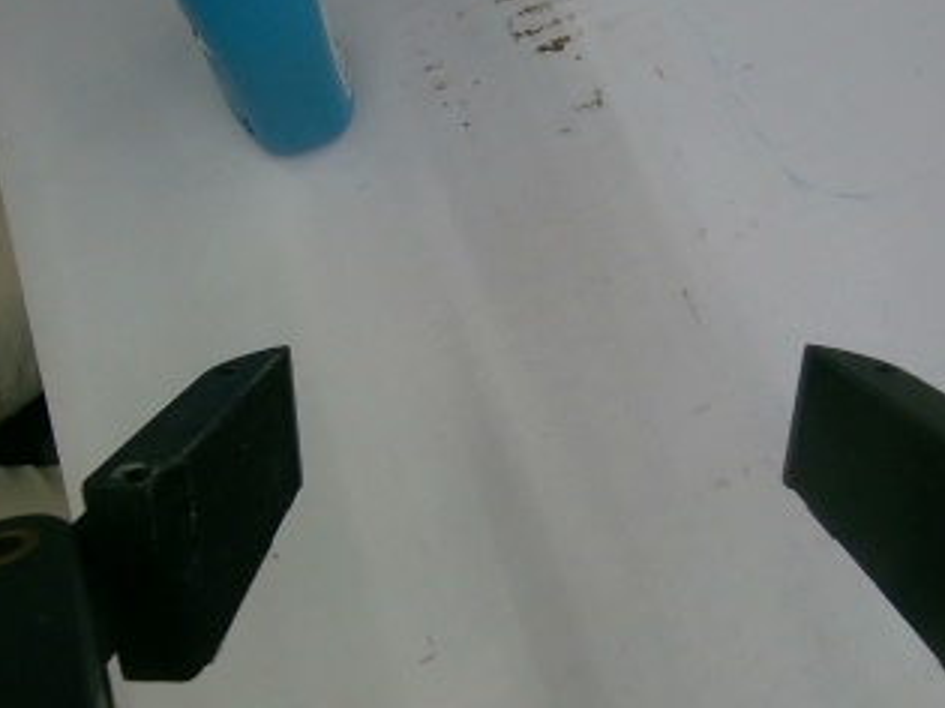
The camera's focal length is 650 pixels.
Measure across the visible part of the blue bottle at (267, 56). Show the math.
Physical size ≈ 3.9 cm
Edge pixels: (221, 80), (328, 26)
Size in pixels = √((328 − 221)² + (80 − 26)²) = 120 px
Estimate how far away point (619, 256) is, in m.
0.255
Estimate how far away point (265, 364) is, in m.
0.089
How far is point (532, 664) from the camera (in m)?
0.215
